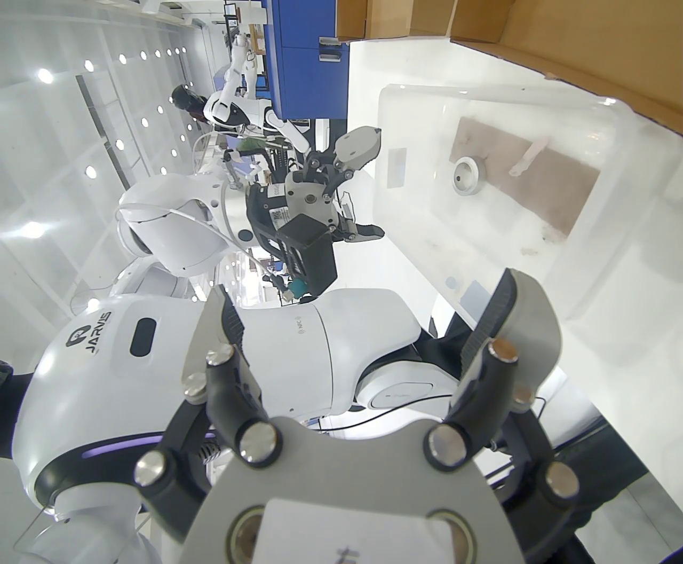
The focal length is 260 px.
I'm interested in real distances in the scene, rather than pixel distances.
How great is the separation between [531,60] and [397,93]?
166mm

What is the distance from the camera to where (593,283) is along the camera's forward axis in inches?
9.07

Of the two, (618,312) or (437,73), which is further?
(437,73)

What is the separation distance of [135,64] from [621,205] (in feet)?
23.928

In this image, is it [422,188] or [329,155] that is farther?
[422,188]

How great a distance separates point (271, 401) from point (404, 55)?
61.4 cm

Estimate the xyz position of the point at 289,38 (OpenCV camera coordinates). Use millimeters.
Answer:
(-309, -1105, 1158)

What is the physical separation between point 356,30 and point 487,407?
2.333 feet

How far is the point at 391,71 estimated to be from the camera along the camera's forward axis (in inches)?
18.29

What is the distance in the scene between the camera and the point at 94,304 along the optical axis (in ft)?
1.193

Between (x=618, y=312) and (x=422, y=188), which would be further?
(x=422, y=188)

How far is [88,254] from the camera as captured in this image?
3561mm

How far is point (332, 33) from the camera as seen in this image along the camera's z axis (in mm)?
1186

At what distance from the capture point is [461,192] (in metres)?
0.348

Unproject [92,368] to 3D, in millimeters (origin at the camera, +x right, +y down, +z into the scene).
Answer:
(-317, 119, 278)

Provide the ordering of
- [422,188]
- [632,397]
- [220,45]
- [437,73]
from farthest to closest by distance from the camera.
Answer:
[220,45] > [422,188] > [437,73] > [632,397]

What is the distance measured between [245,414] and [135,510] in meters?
0.409

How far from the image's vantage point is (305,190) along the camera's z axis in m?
0.261

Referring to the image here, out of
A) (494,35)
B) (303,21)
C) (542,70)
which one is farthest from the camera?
(303,21)

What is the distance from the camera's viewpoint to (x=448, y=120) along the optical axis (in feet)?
1.179

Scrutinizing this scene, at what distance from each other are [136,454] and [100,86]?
6.127 m

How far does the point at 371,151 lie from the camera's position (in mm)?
246

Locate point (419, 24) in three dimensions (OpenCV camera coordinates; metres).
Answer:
(0.080, -0.301, 0.300)
